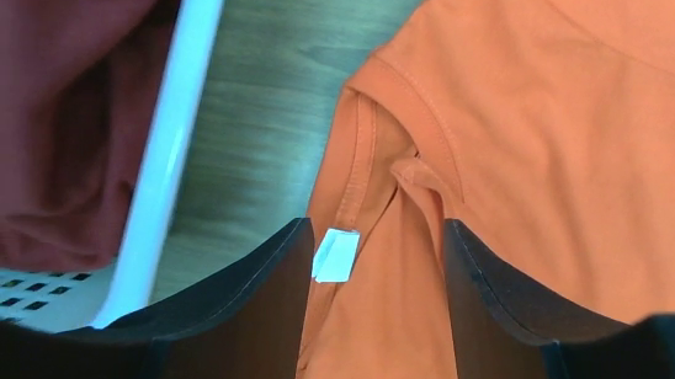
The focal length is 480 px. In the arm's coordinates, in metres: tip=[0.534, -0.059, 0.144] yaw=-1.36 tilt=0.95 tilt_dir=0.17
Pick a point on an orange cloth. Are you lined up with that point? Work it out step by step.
Orange cloth: at (579, 99)
Going straight down, the gripper lands at: (375, 218)
Error right in the picture ~ 0.120 m
Error up in the picture ~ 0.069 m
Picture right, in the arm's axes = (cos(yaw), sin(yaw)) = (cos(-1.36), sin(-1.36)) = (0.209, -0.978)
Picture up, in the arm's axes = (-sin(yaw), cos(yaw)) = (0.978, 0.209)
Move = error right * picture right + error up * picture up = 0.120 * (0.209, -0.978) + 0.069 * (0.978, 0.209) = (0.093, -0.103) m
Target = tip + move = (0.534, -0.059) + (0.093, -0.103) = (0.627, -0.162) m
Distance to move = sqrt(0.093**2 + (-0.103)**2) = 0.139 m
Lined up (within 0.02 m)? 0.139 >= 0.02, so no
